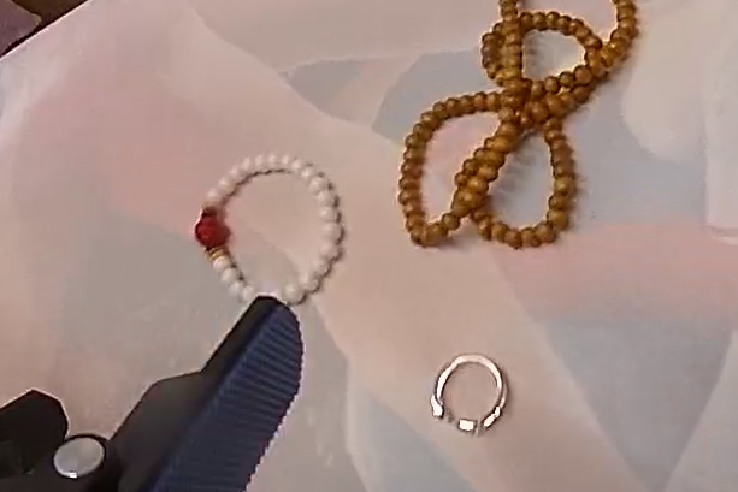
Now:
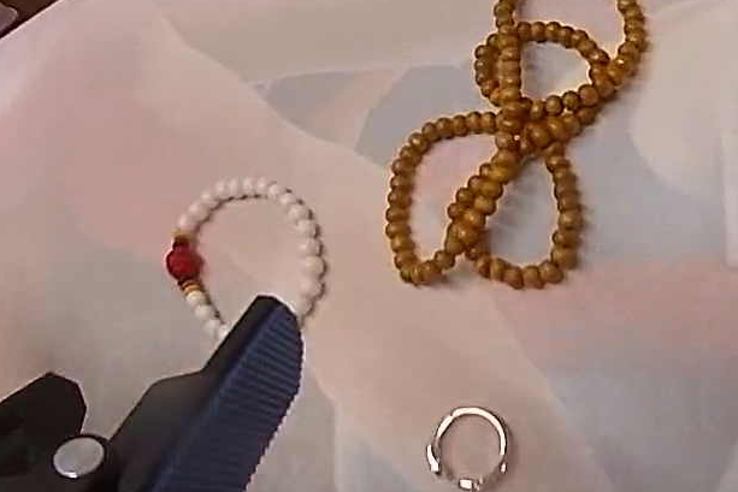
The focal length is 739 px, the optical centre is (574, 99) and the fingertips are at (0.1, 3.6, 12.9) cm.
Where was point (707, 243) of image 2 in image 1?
[689, 207]
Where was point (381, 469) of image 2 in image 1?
[387, 415]
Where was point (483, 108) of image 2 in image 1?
[488, 89]
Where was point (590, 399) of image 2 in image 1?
[580, 347]
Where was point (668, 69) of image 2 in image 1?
[657, 53]
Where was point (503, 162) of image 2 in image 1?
[505, 135]
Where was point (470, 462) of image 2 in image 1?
[469, 406]
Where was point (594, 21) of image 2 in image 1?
[589, 10]
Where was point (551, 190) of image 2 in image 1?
[548, 160]
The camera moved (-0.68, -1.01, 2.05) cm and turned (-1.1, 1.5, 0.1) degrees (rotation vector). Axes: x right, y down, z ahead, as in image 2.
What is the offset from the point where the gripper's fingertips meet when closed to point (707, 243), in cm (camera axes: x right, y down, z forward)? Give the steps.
In image 1: (689, 207)
Lens distortion: small
With the camera's turn undone = (689, 207) rotated by (1.1, -1.5, -0.1) degrees = (669, 192)
Disparity in y = 192 − 243 = -51 px
Pixels from centre = 192 − 99 = 93 px
Depth = (focal length × move down − pixels from centre × move ahead) ÷ disparity = (739 × (-1.01) − 93 × 2.05) ÷ (-51) = (-746.39 − 190.65) ÷ (-51) = -937.04 ÷ (-51) = 18.4 cm
Right of the camera = (x − centre x) × depth ÷ focal length = (707 − 574) × 18.4 ÷ 739 = 3.3 cm
Down from the camera = (y − centre y) × depth ÷ focal length = (243 − 99) × 18.4 ÷ 739 = 3.6 cm
From the fingertips = (right, down, depth) − fingertips = (3.3, 3.6, 18.4) − (0.1, 3.6, 12.9) = (3.2, 0.0, 5.5) cm
Would the fingertips close on that exact spot? no
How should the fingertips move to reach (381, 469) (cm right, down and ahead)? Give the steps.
In image 1: (387, 415)
Lens distortion: too large to triangulate
Estimated depth ≈ 16.4 cm
Right of the camera ≈ -4.9 cm
Down from the camera ≈ 9.3 cm
From the fingertips = (right, down, depth) − fingertips = (-4.9, 9.3, 16.4) − (0.1, 3.6, 12.9) = (-5.0, 5.7, 3.5) cm
Would the fingertips close on that exact spot? no
